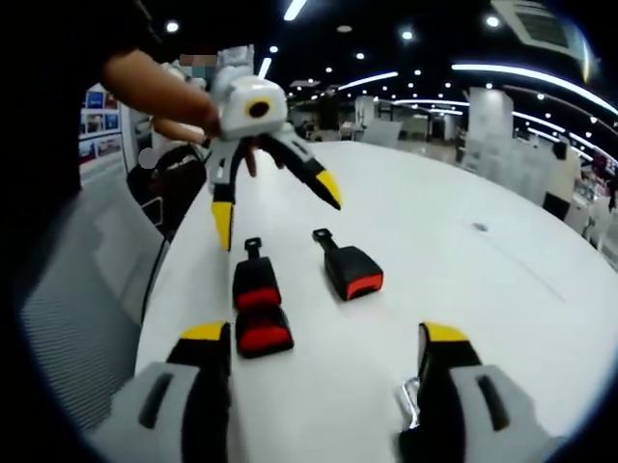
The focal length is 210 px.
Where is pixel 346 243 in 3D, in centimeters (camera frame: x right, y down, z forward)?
(4.7, 1.2, 31.3)

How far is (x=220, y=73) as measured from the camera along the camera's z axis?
0.156 m

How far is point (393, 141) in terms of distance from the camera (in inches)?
51.36

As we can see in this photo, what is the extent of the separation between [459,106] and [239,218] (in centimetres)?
598.0

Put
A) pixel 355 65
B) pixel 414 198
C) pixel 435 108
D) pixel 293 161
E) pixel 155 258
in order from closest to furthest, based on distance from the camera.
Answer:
1. pixel 293 161
2. pixel 155 258
3. pixel 414 198
4. pixel 355 65
5. pixel 435 108

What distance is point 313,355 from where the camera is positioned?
0.530 feet

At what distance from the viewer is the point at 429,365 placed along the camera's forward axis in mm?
93

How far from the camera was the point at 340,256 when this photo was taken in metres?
0.241

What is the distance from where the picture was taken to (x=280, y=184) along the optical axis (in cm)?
59.8

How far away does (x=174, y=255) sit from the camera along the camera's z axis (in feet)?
0.998

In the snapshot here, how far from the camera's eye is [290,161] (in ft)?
0.739

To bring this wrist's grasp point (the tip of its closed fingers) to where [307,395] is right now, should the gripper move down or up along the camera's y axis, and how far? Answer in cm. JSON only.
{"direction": "down", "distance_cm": 6.8}

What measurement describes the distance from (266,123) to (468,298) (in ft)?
1.041

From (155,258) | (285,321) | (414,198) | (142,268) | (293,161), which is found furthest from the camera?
(414,198)

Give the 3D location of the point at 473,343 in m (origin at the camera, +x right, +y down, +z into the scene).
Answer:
(0.164, 0.112, 0.140)

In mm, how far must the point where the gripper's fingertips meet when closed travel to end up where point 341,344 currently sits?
63

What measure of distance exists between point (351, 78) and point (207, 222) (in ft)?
20.428

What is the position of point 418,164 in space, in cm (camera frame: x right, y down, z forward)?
(48.4, -33.8, 83.1)

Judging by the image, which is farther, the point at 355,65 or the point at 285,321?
the point at 355,65

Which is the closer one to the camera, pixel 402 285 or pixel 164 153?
pixel 402 285

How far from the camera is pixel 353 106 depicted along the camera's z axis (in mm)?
5088

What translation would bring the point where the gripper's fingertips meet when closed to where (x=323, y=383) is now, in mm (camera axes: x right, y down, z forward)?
(2, 61, 12)

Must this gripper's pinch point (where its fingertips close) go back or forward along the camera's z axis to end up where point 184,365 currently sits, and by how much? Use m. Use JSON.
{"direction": "back", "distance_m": 0.047}

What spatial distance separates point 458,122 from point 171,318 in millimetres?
6018

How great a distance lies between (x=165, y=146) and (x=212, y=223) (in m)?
0.993

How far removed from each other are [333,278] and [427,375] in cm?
15.3

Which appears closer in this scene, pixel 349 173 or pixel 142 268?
pixel 142 268
